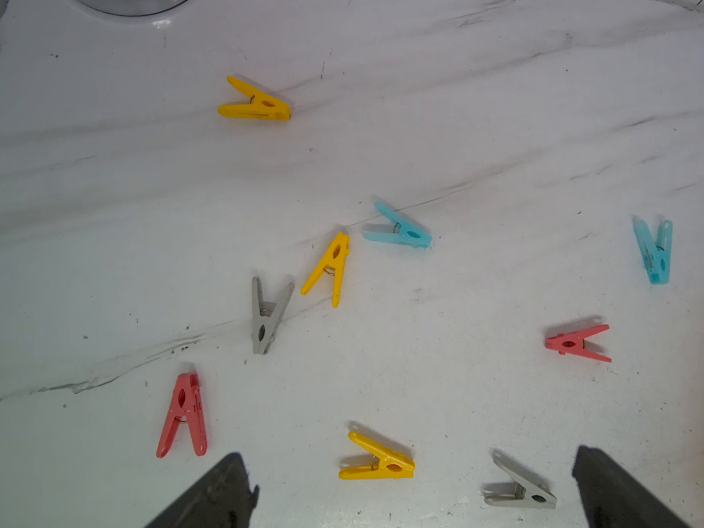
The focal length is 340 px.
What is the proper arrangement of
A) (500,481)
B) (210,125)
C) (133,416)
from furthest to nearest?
1. (210,125)
2. (133,416)
3. (500,481)

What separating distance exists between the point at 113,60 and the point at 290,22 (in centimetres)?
15.0

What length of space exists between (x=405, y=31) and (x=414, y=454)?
347 millimetres

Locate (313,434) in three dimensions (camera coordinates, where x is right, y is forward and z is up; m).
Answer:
(-0.028, 0.266, -0.124)

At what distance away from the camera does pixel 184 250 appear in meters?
0.292

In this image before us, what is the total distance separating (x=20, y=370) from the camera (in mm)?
284

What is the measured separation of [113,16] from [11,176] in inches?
5.79

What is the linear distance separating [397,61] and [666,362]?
349 mm

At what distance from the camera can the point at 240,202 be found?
296 millimetres

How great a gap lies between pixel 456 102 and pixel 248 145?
187 mm

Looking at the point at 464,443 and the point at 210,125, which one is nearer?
the point at 464,443

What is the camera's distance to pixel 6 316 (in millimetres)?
291

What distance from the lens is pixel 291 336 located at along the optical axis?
0.911ft

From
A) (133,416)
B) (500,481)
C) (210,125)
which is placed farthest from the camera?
(210,125)

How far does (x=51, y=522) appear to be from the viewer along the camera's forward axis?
268 millimetres

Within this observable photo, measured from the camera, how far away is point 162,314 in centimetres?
28.5

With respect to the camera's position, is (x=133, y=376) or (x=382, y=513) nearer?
(x=382, y=513)

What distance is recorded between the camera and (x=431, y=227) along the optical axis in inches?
11.24

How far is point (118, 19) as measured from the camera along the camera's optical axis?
0.324 metres

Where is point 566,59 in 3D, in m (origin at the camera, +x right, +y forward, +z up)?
(0.208, 0.303, 0.186)

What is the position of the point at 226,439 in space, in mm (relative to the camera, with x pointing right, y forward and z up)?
(-92, 269, -124)

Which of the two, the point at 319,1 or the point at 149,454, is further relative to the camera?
the point at 319,1

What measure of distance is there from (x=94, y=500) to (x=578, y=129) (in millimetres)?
482
